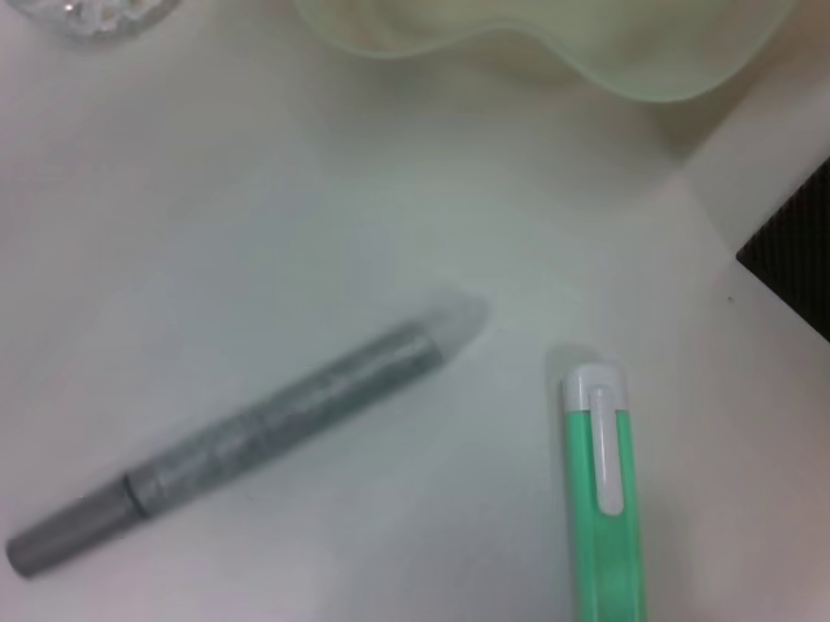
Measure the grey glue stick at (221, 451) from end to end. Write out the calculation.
Actual size ≈ 13.6 cm
Edges: (9, 562), (485, 314)
Size in the image = √((485 − 9)² + (562 − 314)²) = 537 px
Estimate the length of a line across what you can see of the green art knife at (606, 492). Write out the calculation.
Actual size ≈ 1.7 cm
Edges: (568, 495), (636, 490)
Size in the image = √((636 − 568)² + (495 − 490)²) = 68 px
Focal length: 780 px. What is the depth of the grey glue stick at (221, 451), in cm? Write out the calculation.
Depth = focal length × actual size ÷ size in the image = 780 × 13.6 ÷ 537 = 19.8 cm
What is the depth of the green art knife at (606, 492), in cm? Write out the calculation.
Depth = focal length × actual size ÷ size in the image = 780 × 1.7 ÷ 68 = 19.5 cm
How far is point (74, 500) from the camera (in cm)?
20.1
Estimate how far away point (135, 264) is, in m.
0.220
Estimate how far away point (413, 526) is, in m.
0.196
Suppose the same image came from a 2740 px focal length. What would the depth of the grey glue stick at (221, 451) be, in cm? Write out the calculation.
Depth = focal length × actual size ÷ size in the image = 2740 × 13.6 ÷ 537 = 69.4 cm
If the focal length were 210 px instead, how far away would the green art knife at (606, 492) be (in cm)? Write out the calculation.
Depth = focal length × actual size ÷ size in the image = 210 × 1.7 ÷ 68 = 5.2 cm
